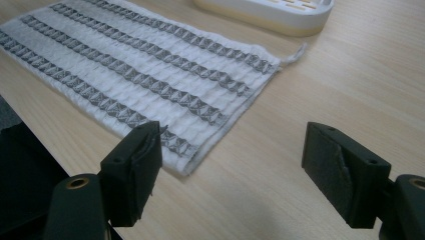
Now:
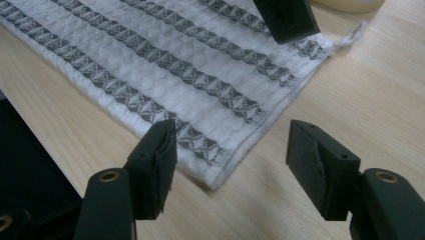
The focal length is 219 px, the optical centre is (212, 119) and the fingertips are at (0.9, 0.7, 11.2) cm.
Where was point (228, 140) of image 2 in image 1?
[195, 138]
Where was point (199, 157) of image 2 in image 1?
[173, 151]
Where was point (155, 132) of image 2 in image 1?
[136, 135]
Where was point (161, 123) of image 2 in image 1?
[144, 126]
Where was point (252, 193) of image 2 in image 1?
[218, 179]
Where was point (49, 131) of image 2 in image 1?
[55, 142]
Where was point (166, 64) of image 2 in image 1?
[148, 85]
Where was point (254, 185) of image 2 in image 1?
[219, 172]
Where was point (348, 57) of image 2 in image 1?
[294, 71]
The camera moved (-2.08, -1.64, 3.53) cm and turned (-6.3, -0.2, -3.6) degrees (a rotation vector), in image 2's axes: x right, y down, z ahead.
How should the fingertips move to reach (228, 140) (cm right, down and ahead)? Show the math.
Same point in image 1: (195, 138)
Lens distortion: small
With the camera's turn undone = (195, 138) rotated by (6.3, 0.2, 3.6) degrees = (195, 113)
Shift in x = 195 - 228 = -33 px
Pixels from centre = 195 - 212 = -17 px
Depth = (focal length * move right - pixels from centre * move ahead) / shift = (219 * (-2.08) - (-17) * 3.53) / (-33) = (-455.52 - (-60.01)) / (-33) = -395.51 / (-33) = 12.0 cm
Right of the camera = (x - centre x) * depth / focal length = (228 - 212) * 12.0 / 219 = 0.9 cm
Down from the camera = (y - centre y) * depth / focal length = (140 - 119) * 12.0 / 219 = 1.2 cm
From the fingertips = (right, down, depth) - fingertips = (0.9, 1.2, 12.0) - (0.9, 0.7, 11.2) = (0.0, 0.5, 0.8) cm
Would closing now pinch that exact spot? maybe
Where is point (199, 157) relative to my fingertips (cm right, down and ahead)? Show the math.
Same point in image 1: (173, 151)
Lens distortion: small
With the camera's turn undone = (173, 151) rotated by (6.3, 0.2, 3.6) degrees = (173, 124)
Shift in y = 124 - 157 = -33 px
Pixels from centre = 124 - 119 = 5 px
Depth = (focal length * move down - pixels from centre * move ahead) / shift = (219 * (-1.64) - 5 * 3.53) / (-33) = (-359.16 - 17.65) / (-33) = -376.81 / (-33) = 11.4 cm
Right of the camera = (x - centre x) * depth / focal length = (199 - 212) * 11.4 / 219 = -0.7 cm
Down from the camera = (y - centre y) * depth / focal length = (157 - 119) * 11.4 / 219 = 2.0 cm
From the fingertips = (right, down, depth) - fingertips = (-0.7, 2.0, 11.4) - (0.9, 0.7, 11.2) = (-1.6, 1.3, 0.2) cm
Would closing now pinch that exact spot? maybe
